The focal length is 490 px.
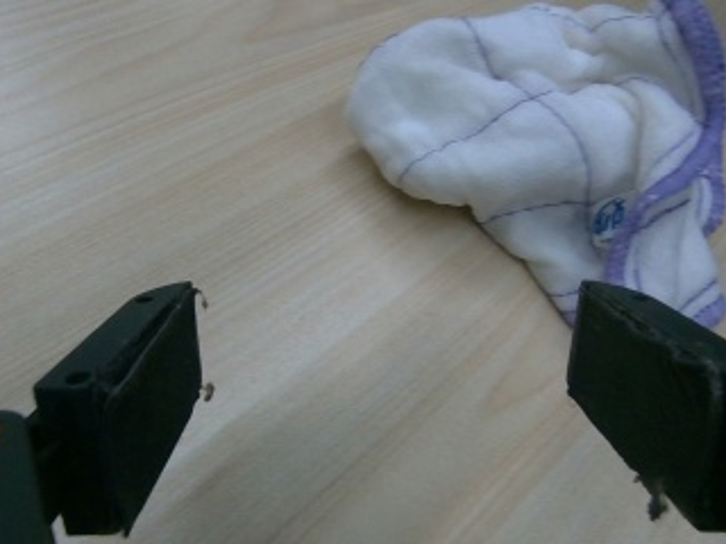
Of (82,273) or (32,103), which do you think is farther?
(32,103)

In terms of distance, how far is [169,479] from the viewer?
115 millimetres

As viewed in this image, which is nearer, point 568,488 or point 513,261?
point 568,488

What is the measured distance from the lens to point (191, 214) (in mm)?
158

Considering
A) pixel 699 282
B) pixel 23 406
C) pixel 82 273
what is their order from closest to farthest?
pixel 23 406, pixel 82 273, pixel 699 282

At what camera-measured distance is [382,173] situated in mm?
171

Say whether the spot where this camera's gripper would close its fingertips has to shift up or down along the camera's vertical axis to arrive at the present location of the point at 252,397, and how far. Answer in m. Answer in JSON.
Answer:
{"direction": "down", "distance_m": 0.026}

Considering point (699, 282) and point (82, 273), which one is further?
point (699, 282)

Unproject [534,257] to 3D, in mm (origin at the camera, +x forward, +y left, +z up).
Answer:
(171, -59, 5)

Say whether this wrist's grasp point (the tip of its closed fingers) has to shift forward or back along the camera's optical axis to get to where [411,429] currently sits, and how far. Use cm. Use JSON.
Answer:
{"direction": "forward", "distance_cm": 1.9}

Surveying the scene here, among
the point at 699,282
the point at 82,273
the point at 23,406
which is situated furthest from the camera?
the point at 699,282

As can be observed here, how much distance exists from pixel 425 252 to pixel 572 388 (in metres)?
0.080

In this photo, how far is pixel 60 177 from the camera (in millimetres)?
157

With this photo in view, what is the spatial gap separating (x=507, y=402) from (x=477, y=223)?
66mm

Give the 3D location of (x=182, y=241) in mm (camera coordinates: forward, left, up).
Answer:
(152, 56, 10)

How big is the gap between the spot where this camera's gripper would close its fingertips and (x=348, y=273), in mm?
45

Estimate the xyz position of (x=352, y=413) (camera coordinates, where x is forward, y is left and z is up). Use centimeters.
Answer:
(13.2, 0.3, -3.8)

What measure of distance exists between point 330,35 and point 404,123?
3.75 inches

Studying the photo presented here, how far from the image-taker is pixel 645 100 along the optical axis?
0.506 ft

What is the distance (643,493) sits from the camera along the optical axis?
0.444ft

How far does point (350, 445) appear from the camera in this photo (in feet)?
0.418

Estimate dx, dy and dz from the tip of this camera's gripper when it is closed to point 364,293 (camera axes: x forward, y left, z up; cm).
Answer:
(4.0, 0.6, 0.1)

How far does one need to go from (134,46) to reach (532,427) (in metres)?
0.206

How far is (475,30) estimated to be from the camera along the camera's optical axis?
6.22 inches

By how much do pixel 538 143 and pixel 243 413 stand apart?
0.116m

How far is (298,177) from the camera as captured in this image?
0.576 feet

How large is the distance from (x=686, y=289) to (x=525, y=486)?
0.083 meters
